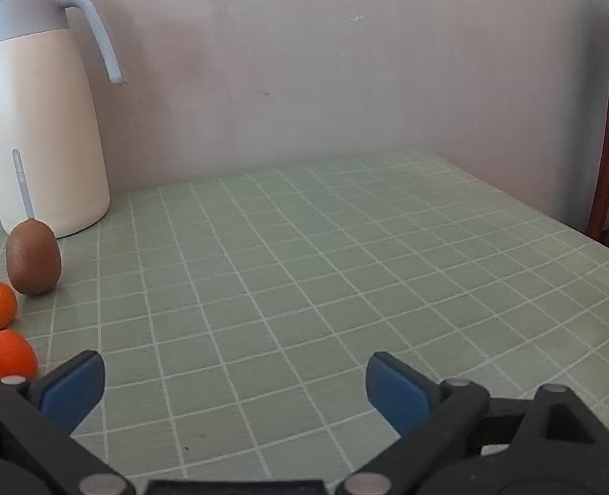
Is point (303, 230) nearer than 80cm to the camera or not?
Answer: Yes.
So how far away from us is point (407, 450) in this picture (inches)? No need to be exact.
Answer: About 3in from the camera.
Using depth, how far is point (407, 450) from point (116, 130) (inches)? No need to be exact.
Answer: roughly 21in
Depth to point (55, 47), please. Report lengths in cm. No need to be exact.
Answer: Its depth is about 35cm.
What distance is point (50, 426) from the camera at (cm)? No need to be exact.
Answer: Its depth is about 6cm.
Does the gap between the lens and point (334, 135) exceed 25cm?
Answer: Yes.
